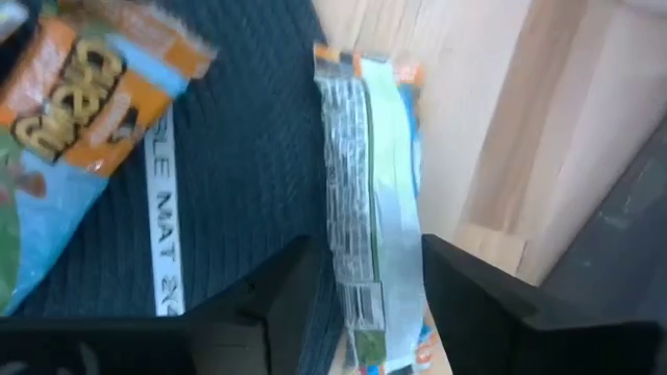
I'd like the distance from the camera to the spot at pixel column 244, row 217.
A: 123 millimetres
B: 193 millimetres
A

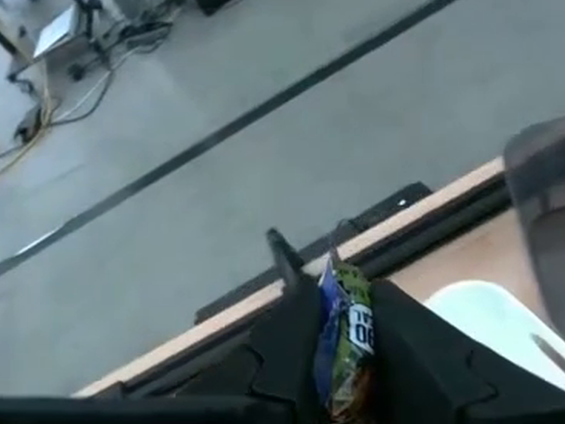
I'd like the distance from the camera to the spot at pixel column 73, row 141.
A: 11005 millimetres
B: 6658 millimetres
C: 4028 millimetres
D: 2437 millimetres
D

